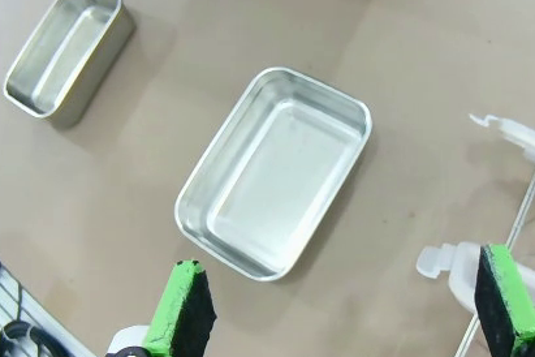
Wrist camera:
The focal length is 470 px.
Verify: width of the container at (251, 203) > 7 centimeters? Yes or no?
yes

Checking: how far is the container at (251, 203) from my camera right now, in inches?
18.4 inches

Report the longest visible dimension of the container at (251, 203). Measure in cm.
19.7 centimeters

